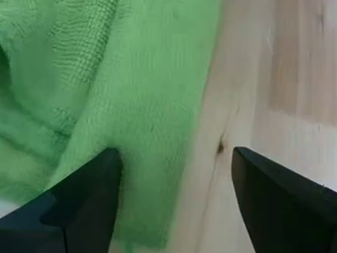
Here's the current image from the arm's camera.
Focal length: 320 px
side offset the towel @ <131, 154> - Left: 1.4 cm.
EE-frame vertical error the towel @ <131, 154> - Up: 0.4 cm.
